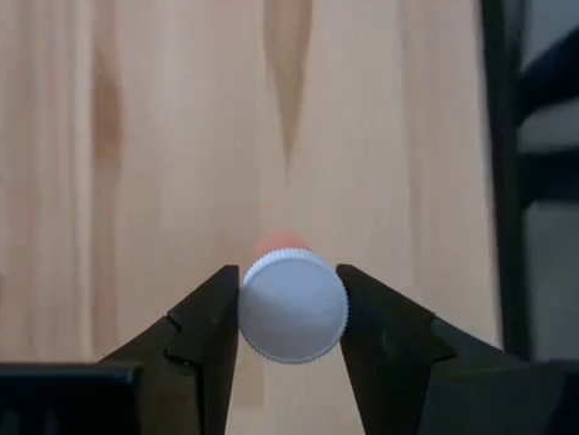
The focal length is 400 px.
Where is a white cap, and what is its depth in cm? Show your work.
Location: (289, 304)
Endpoints: (269, 359), (315, 254)
Size in the image = sqrt((315 - 269)^2 + (359 - 254)^2) = 115 px
Real size: about 2.7 cm
Depth = focal length * real size / size in the image = 400 * 2.7 / 115 = 9.4 cm
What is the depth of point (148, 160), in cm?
21.3
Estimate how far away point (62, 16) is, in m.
0.211
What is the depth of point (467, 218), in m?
0.237
